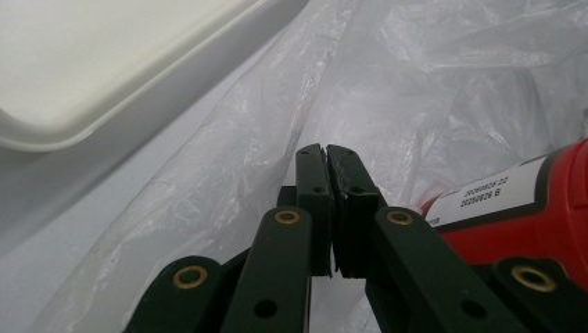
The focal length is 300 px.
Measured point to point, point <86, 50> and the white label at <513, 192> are 15.8 cm apart.
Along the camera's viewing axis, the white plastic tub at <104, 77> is 11.3 cm out.
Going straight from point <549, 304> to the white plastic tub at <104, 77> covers 14.3 cm.
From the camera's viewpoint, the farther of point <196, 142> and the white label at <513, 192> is point <196, 142>.
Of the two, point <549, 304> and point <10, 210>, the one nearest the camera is point <549, 304>.
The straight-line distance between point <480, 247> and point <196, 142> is 10.3 cm.
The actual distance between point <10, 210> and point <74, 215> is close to 1.7 cm.
